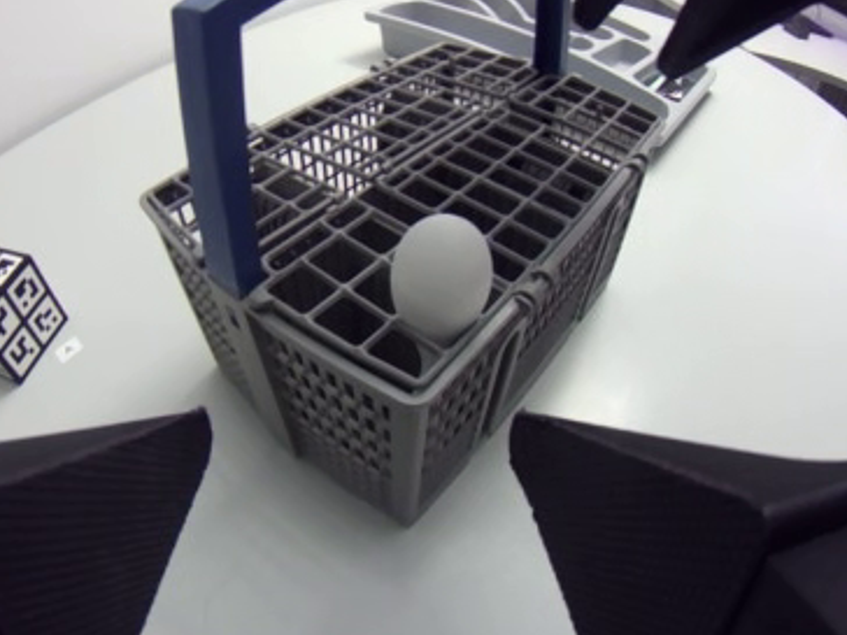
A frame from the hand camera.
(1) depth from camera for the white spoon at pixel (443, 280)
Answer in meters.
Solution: 0.13 meters
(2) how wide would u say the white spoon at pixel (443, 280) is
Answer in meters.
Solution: 0.03 meters
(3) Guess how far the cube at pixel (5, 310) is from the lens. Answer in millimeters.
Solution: 265 millimeters
